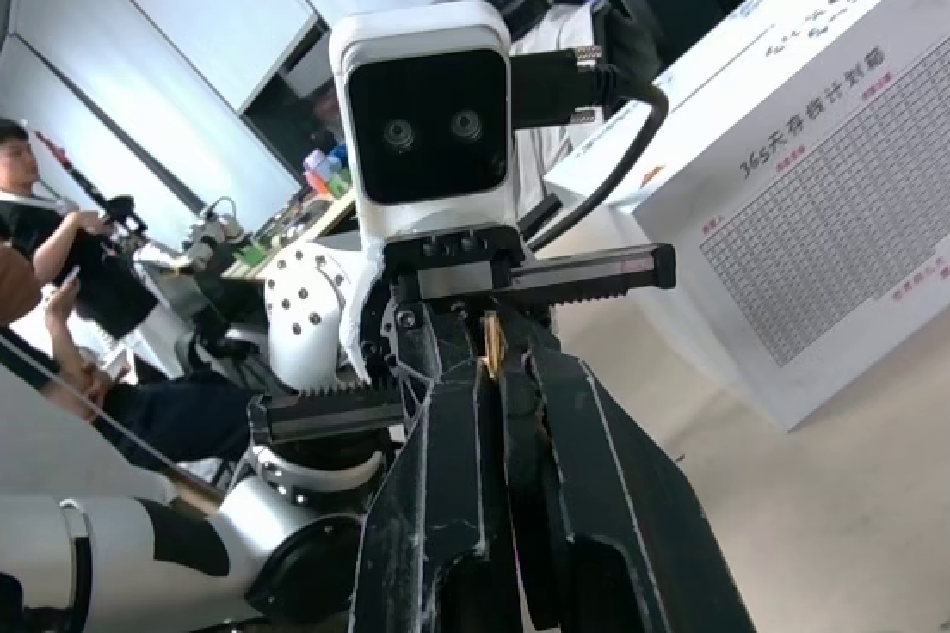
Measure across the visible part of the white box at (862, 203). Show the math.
Real span ≈ 18.5 cm
Opposite edges: (721, 24), (944, 308)
Span in the image = √((944 - 721)² + (308 - 24)²) = 361 px
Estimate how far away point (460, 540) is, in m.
0.063
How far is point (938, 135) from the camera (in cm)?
28.2
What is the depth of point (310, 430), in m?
0.204
